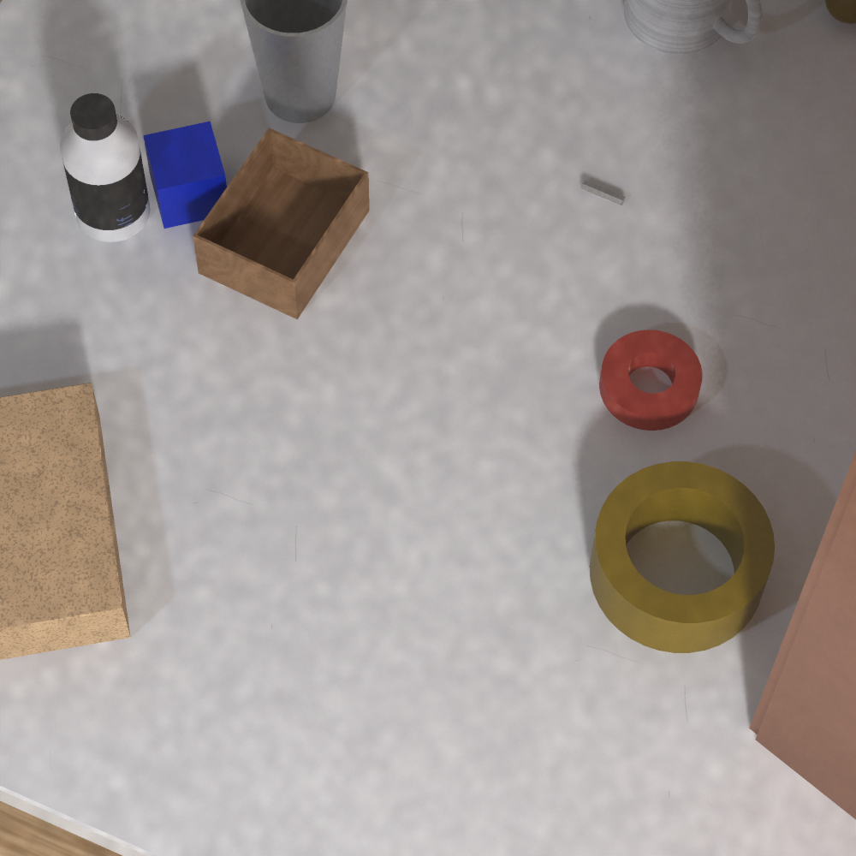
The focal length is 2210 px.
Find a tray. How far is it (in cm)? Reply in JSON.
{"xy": [282, 222], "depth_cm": 157.5}
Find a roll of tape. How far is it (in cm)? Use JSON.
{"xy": [699, 507], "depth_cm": 144.4}
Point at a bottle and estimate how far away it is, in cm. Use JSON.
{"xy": [104, 170], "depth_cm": 149.7}
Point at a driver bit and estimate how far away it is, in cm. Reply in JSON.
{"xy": [603, 193], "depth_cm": 158.7}
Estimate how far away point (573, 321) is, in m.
1.54
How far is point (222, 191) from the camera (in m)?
1.55
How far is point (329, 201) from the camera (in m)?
1.58
